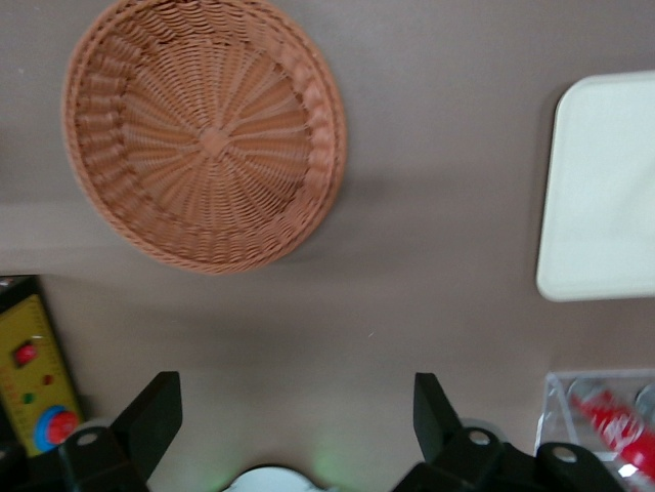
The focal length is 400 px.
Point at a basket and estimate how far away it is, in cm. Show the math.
Position in the image: (206, 120)
Edges: (66, 136), (345, 136)
Size in the image = 345 - 66 = 279 px
True size ≈ 29.2 cm
Distance from the camera = focal length · true size / size in the image = 400 · 29.2 / 279 = 41.9 cm
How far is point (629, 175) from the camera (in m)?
0.465
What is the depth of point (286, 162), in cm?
46.2
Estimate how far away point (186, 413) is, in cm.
61.8
